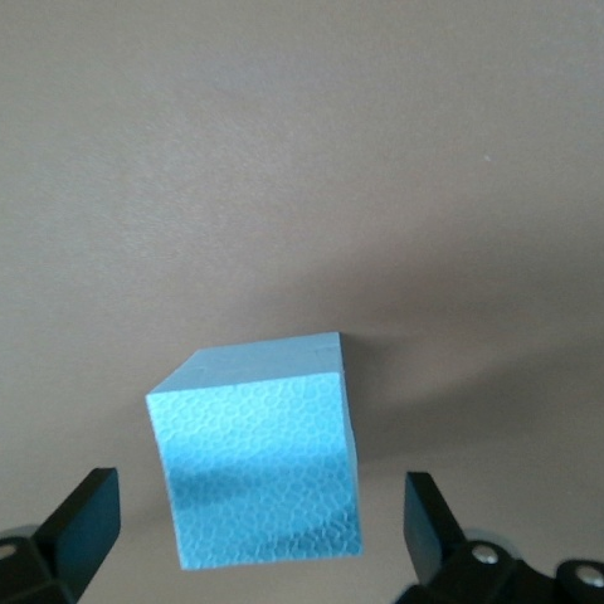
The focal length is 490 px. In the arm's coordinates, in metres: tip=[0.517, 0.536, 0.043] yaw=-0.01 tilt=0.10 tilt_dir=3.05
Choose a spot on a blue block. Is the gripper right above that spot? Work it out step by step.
Blue block: at (259, 459)
Going straight down, the gripper lands at: (266, 481)
Offset right in the image ≈ 0.002 m
Offset up in the image ≈ 0.018 m
Image right, in the arm's axes = (cos(yaw), sin(yaw)) = (cos(-0.01), sin(-0.01)) = (1.000, -0.010)
Image up, in the arm's axes = (-sin(yaw), cos(yaw)) = (0.010, 1.000)
Move = offset right × image right + offset up × image up = 0.002 × (1.000, -0.010) + 0.018 × (0.010, 1.000) = (0.002, 0.018) m
Target = tip + move = (0.517, 0.536) + (0.002, 0.018) = (0.519, 0.554) m
Length of the move = √(0.002² + 0.018²) = 0.018 m
Lined up (within 0.02 m)? 0.018 < 0.02, so yes
